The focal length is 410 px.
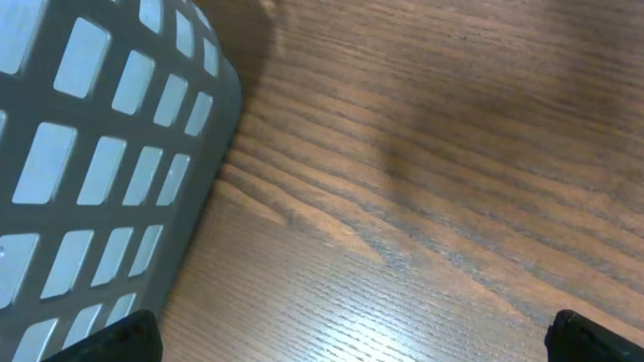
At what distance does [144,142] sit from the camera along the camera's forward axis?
16.1cm

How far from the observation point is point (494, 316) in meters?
0.191

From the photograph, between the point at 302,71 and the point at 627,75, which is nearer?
the point at 627,75

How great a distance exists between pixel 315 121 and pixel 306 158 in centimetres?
2.2

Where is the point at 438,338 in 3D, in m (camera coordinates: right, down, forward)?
(0.059, 0.080, 0.197)

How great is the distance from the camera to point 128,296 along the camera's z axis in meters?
0.196

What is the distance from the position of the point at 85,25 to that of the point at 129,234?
0.289 ft

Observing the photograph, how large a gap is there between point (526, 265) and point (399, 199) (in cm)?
7.0

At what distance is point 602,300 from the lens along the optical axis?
17.8cm

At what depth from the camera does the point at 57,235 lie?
13.7 cm

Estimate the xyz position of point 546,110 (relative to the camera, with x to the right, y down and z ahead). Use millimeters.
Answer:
(112, -35, 194)

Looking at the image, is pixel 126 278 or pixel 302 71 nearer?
pixel 126 278

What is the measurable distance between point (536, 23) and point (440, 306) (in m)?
0.153

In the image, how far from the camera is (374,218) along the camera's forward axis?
214 mm

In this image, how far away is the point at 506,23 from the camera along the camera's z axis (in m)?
0.205

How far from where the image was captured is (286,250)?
0.227 metres

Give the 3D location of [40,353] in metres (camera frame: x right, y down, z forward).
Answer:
(-0.104, 0.064, 0.153)

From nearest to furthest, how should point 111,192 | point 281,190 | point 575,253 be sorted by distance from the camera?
point 111,192, point 575,253, point 281,190

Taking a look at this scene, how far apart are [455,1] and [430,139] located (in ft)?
0.250

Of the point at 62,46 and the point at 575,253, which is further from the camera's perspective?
the point at 575,253

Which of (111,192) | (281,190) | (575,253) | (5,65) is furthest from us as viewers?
(281,190)

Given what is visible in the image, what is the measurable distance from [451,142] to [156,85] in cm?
14.0

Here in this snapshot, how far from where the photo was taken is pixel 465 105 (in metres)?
0.207
